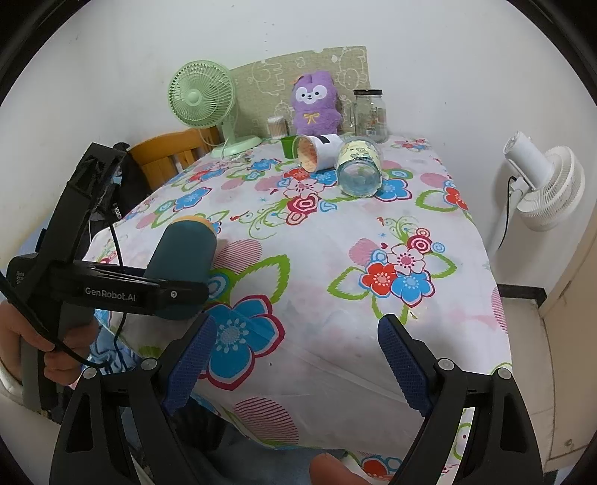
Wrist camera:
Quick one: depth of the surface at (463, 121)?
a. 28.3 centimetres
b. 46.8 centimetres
b
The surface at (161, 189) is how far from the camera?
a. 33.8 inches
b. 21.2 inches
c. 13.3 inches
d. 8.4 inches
b
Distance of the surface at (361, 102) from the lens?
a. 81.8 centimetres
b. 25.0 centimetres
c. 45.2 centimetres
c
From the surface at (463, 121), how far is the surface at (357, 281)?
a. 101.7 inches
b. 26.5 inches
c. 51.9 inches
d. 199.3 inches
b
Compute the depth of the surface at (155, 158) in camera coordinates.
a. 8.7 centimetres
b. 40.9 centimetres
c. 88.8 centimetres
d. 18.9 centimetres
c
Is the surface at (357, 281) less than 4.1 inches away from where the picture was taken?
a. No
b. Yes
a
